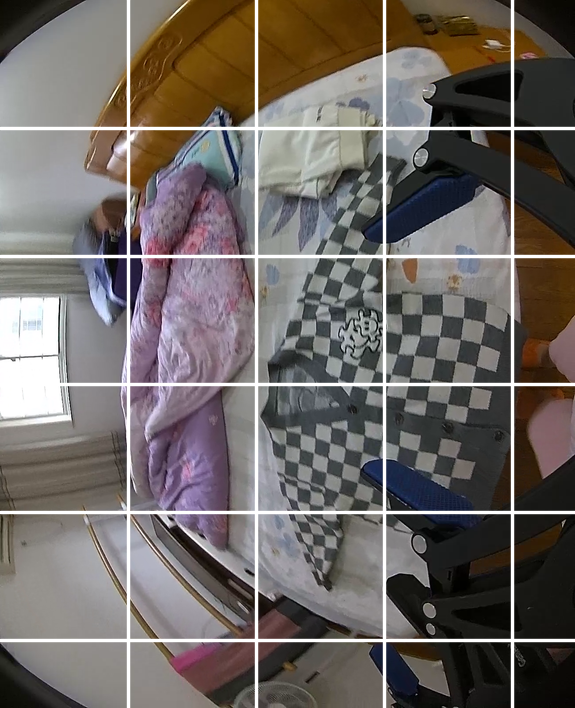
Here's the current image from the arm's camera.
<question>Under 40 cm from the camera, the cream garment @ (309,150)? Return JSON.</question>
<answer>{"value": false}</answer>
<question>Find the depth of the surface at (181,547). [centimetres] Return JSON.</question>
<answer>{"value_cm": 166.9}</answer>
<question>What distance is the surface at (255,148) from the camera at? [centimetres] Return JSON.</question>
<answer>{"value_cm": 82.9}</answer>
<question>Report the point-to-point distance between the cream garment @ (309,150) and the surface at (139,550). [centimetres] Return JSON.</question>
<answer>{"value_cm": 311.6}</answer>
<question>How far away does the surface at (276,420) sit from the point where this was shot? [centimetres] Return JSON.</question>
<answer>{"value_cm": 79.3}</answer>
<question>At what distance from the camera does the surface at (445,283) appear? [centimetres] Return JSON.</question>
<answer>{"value_cm": 52.2}</answer>
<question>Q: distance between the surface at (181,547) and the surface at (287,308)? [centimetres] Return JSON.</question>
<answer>{"value_cm": 211.1}</answer>
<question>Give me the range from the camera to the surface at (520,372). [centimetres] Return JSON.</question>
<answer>{"value_cm": 39.9}</answer>
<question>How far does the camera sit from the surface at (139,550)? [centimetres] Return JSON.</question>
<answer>{"value_cm": 179.4}</answer>
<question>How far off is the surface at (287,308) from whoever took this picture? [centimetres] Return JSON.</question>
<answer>{"value_cm": 80.1}</answer>
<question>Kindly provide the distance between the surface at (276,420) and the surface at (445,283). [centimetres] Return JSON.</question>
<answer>{"value_cm": 59.3}</answer>
